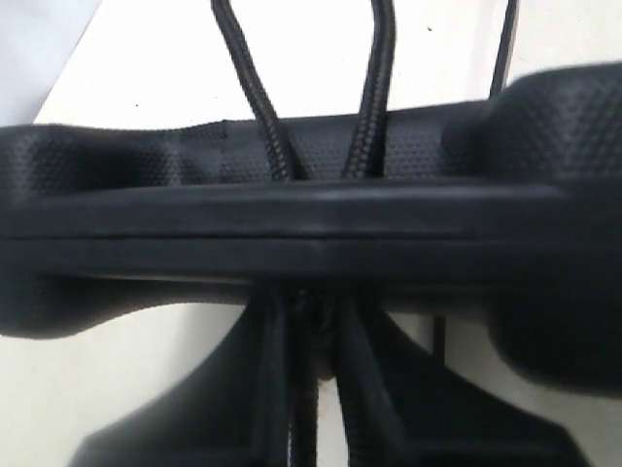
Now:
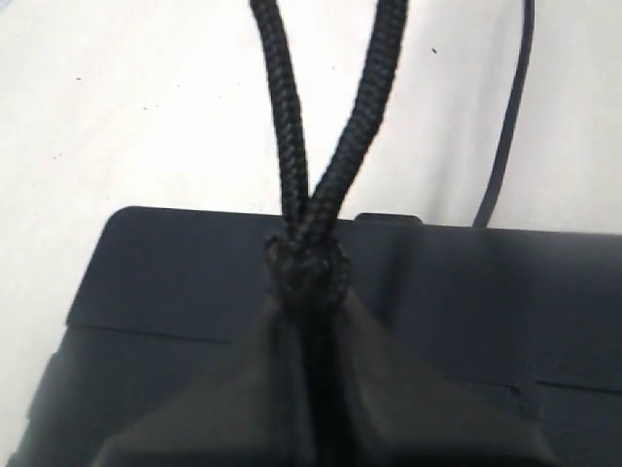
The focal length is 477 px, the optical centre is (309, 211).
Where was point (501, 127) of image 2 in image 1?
[492, 86]
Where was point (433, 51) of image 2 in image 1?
[429, 29]
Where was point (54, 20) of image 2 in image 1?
[108, 56]
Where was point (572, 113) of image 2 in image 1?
[555, 63]
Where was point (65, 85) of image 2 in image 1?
[125, 110]
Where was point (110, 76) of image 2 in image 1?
[159, 96]
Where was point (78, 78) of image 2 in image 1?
[134, 102]
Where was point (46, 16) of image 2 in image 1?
[100, 53]
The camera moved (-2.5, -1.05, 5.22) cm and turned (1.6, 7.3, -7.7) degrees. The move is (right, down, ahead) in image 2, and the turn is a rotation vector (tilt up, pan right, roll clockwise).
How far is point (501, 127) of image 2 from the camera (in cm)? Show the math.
Match in image 1: (492, 86)
Lens distortion: small
Corrected for the turn = (492, 86) rotated by (-1.6, -7.3, 7.7) degrees = (438, 125)
Disparity in x = 438 - 501 = -63 px
Pixels from centre = 438 - 309 = 129 px
Depth = (focal length * move right - pixels from centre * move ahead) / disparity = (477 * (-2.5) - 129 * 5.22) / (-63) = (-1192.5 - 673.38) / (-63) = -1865.88 / (-63) = 29.6 cm
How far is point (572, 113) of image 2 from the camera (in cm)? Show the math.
Match in image 1: (555, 63)
Lens distortion: small
Corrected for the turn = (555, 63) rotated by (-1.6, -7.3, 7.7) degrees = (496, 113)
Disparity in x = 496 - 572 = -76 px
Pixels from centre = 496 - 309 = 187 px
Depth = (focal length * move right - pixels from centre * move ahead) / disparity = (477 * (-2.5) - 187 * 5.22) / (-76) = (-1192.5 - 976.14) / (-76) = -2168.64 / (-76) = 28.5 cm
